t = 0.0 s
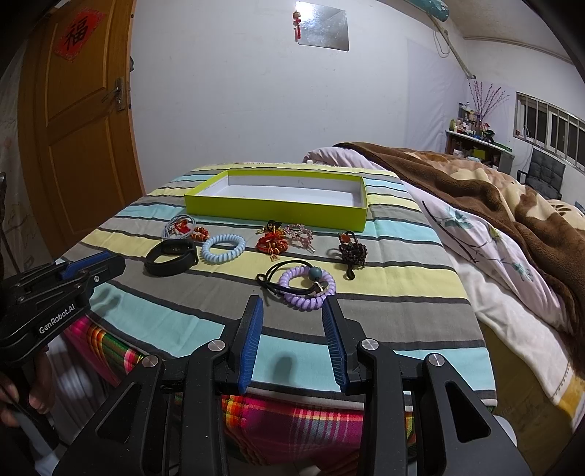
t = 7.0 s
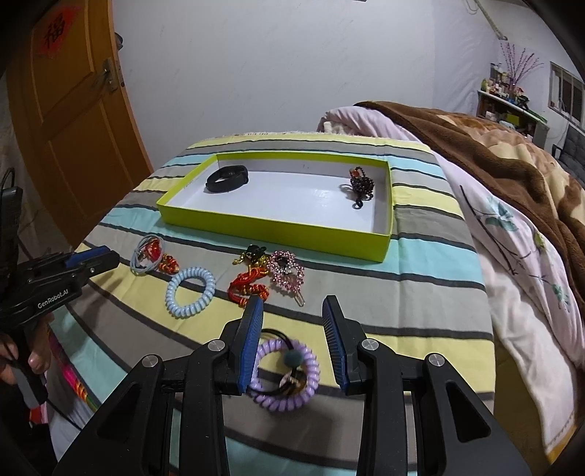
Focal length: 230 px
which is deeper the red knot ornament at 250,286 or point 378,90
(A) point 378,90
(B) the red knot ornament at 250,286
A
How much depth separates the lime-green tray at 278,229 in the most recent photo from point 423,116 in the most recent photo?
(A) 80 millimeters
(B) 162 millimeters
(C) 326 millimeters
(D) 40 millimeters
C
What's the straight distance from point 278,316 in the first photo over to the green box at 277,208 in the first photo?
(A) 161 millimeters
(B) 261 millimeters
A
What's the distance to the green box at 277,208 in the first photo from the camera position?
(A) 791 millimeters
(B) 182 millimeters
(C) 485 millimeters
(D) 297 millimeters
D
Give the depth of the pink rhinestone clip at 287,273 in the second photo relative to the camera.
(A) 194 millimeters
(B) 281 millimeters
A
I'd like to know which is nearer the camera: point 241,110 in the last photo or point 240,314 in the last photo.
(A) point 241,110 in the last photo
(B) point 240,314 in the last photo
B
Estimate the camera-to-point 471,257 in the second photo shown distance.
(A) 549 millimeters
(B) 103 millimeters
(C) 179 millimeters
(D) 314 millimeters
C
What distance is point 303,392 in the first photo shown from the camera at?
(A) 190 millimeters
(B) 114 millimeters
B
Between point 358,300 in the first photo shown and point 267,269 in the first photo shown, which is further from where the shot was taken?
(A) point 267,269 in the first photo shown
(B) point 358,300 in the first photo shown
A
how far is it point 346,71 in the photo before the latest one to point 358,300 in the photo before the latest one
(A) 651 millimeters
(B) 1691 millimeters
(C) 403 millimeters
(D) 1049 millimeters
B
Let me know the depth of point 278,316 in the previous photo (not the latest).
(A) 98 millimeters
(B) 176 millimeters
B
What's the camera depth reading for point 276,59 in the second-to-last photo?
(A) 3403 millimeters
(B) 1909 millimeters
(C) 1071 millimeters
C
